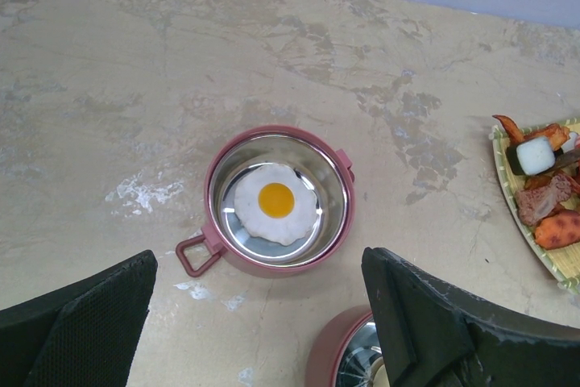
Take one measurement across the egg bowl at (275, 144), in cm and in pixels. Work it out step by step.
Actual size ≈ 14.2 cm
Opposite edges: (204, 200), (353, 202)
Size in pixels = √((353 − 204)² + (202 − 200)²) = 149 px
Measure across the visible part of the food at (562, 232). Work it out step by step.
Actual size ≈ 3.8 cm
Opposite edges: (556, 215), (568, 245)
Size in pixels = √((568 − 556)² + (245 − 215)²) = 32 px
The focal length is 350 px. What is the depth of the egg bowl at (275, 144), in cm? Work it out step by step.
Depth = focal length × actual size / size in pixels = 350 × 14.2 / 149 = 33.4 cm
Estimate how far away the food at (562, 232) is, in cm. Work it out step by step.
Depth = focal length × actual size / size in pixels = 350 × 3.8 / 32 = 41.6 cm
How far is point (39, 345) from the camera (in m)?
0.072
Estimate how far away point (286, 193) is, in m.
0.384
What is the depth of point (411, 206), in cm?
42.2
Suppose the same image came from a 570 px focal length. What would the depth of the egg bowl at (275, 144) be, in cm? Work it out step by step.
Depth = focal length × actual size / size in pixels = 570 × 14.2 / 149 = 54.3 cm
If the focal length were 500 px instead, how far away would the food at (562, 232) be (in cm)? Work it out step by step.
Depth = focal length × actual size / size in pixels = 500 × 3.8 / 32 = 59.4 cm
